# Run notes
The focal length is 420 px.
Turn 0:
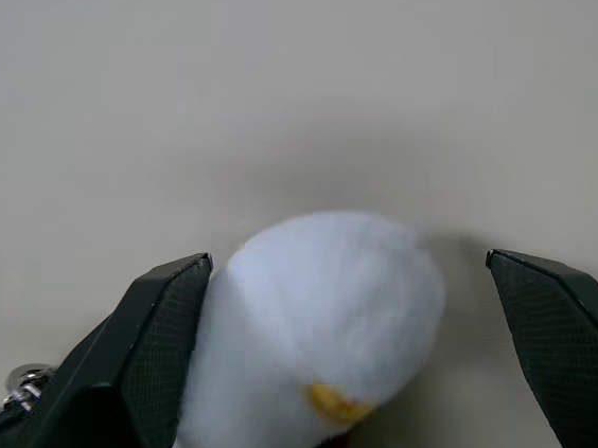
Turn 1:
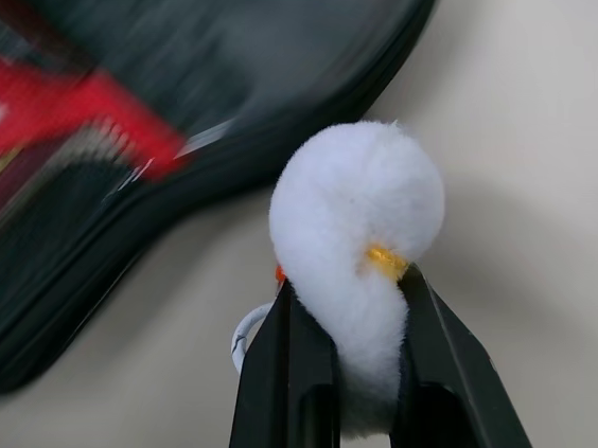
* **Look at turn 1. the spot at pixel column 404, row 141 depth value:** 72 millimetres.
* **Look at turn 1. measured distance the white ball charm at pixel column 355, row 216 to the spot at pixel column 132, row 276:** 115 millimetres.
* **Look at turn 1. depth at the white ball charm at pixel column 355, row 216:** 67 millimetres.
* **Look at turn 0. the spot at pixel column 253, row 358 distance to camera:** 77 millimetres.
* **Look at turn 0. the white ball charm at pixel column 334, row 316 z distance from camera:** 76 millimetres.
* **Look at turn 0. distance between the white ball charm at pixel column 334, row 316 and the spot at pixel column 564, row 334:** 41 millimetres.
